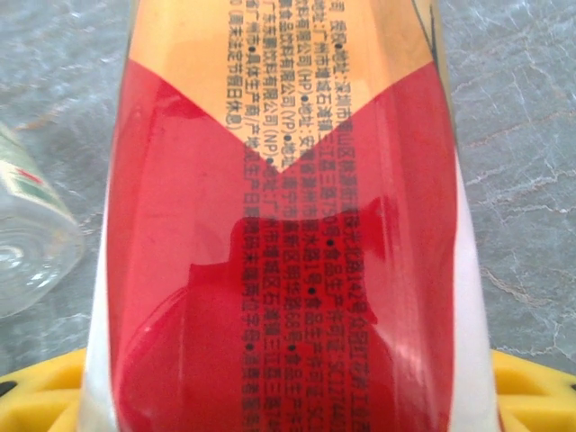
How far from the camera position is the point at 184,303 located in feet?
0.17

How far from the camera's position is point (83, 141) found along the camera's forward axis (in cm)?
23.1

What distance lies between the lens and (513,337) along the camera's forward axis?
0.15 metres

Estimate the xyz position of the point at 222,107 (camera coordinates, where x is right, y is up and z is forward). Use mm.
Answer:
(-12, 19, 62)

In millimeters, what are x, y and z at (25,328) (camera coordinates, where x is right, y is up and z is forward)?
(-144, -63, 189)

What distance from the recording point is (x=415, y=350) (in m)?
0.05

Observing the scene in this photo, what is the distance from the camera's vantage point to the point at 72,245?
181 millimetres

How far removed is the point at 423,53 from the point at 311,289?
4.8 centimetres

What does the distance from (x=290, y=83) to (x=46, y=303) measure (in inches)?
7.92

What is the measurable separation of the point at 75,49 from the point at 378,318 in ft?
1.03

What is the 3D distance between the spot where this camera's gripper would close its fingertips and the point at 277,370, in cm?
4.5

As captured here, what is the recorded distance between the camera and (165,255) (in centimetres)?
5.6

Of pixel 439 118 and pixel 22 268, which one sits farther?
pixel 22 268

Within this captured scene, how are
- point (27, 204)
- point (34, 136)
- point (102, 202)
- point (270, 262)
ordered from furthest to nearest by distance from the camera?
point (34, 136) > point (102, 202) > point (27, 204) > point (270, 262)

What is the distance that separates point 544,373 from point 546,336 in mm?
102

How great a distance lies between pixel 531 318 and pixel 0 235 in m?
0.23

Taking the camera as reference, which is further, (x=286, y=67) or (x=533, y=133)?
(x=533, y=133)

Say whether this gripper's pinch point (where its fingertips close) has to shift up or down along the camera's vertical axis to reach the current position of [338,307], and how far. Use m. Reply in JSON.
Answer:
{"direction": "up", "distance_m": 0.021}

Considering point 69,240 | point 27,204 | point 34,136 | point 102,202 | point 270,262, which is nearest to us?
point 270,262

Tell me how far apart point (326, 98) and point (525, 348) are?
0.15 m

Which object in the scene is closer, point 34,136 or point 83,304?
point 83,304

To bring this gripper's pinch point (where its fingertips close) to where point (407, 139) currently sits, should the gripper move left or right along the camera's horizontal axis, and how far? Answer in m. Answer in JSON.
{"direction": "right", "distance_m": 0.019}

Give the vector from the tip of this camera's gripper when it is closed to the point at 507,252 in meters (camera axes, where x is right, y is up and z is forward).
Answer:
(0.099, 0.017, 0.068)

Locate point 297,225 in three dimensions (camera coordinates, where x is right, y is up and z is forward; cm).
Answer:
(0.1, -0.2, 5.5)

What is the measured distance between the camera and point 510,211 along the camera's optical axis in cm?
16.8

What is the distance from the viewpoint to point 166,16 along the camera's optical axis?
0.07 m

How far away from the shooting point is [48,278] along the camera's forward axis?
0.18 meters
